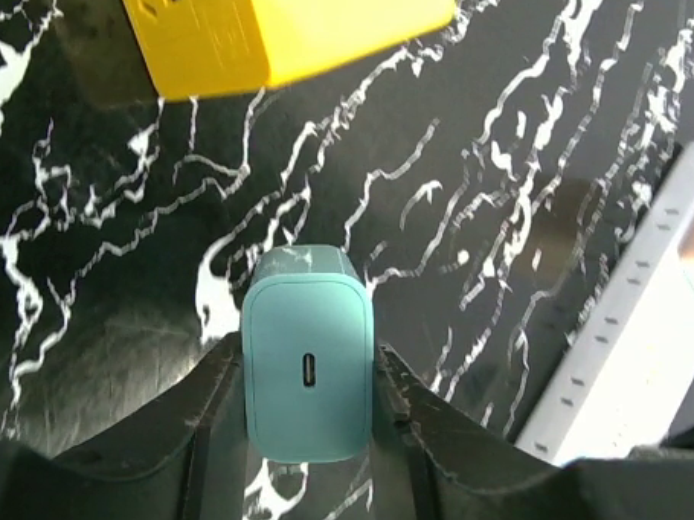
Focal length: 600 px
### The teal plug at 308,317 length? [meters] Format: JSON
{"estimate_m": 0.051}

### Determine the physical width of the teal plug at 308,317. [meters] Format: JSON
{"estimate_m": 0.028}

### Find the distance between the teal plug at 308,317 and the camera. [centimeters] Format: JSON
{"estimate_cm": 12.5}

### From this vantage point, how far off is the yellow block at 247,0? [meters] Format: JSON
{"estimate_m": 0.115}

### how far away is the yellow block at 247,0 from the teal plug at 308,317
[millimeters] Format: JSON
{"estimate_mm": 64}

